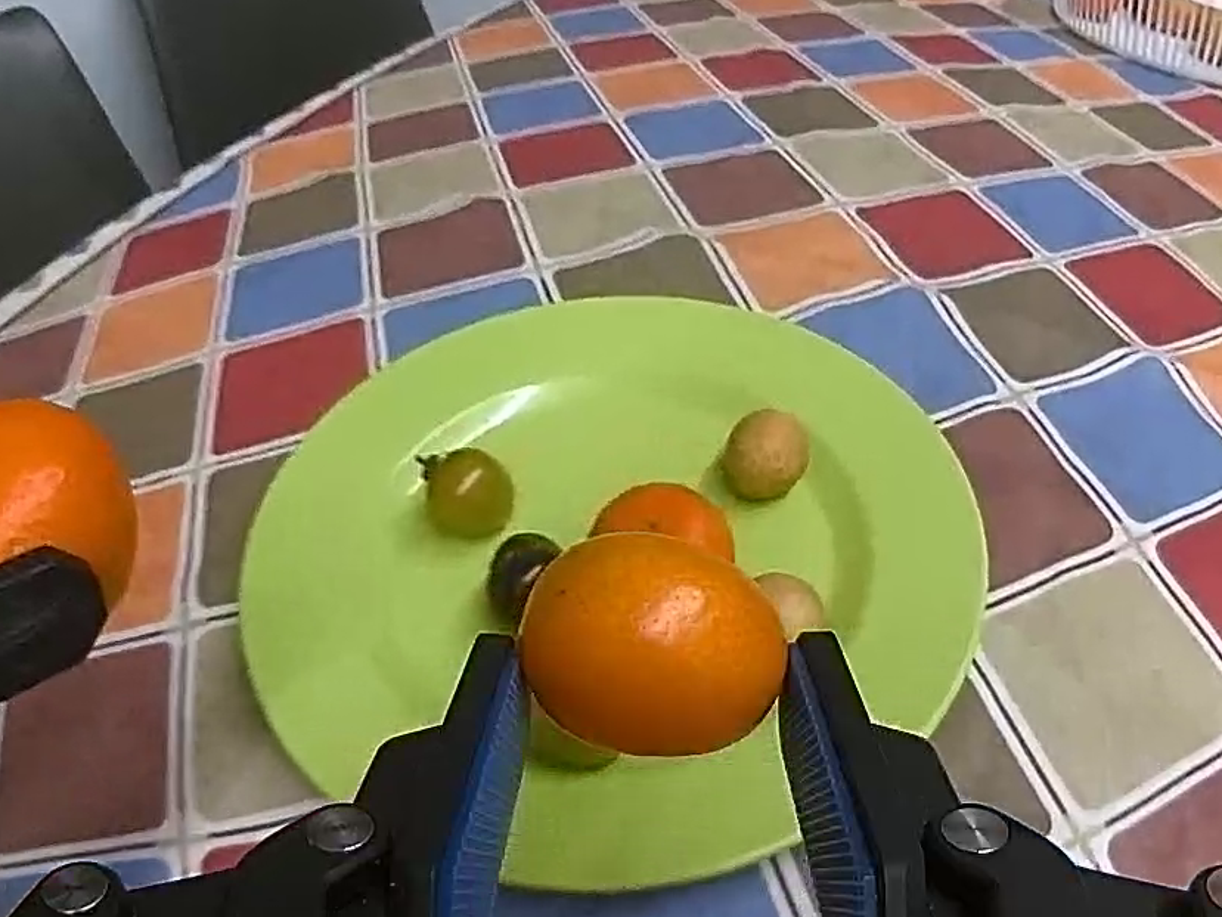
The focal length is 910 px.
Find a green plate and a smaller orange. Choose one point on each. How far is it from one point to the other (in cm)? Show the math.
Green plate: pixel (595, 397), depth ≈ 32.2 cm
Smaller orange: pixel (685, 511), depth ≈ 24.1 cm
Offset in the image plane ≈ 4.3 cm
Depth offset = 32.2 - 24.1 = 8.1 cm
Distance = sqrt(offset in the image plane^2 + depth offset^2) = sqrt(4.3^2 + 8.1^2) = 9.2 cm
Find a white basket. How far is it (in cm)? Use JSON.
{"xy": [1185, 31], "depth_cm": 60.5}
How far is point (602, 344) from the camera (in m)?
0.33
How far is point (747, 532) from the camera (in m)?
0.28
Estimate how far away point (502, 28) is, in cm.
68.2
